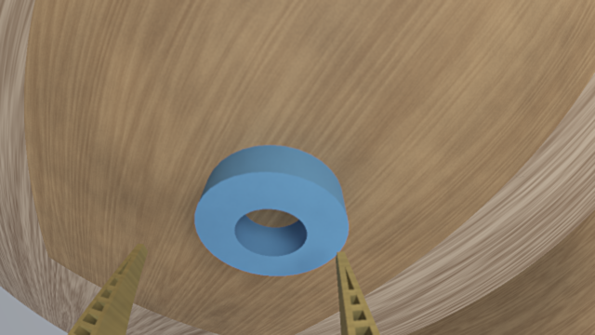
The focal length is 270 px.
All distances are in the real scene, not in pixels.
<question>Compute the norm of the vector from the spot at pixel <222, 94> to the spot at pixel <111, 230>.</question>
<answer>12.7 cm</answer>
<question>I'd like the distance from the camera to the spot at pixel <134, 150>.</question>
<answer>11.1 cm</answer>
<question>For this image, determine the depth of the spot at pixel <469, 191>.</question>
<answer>12.7 cm</answer>
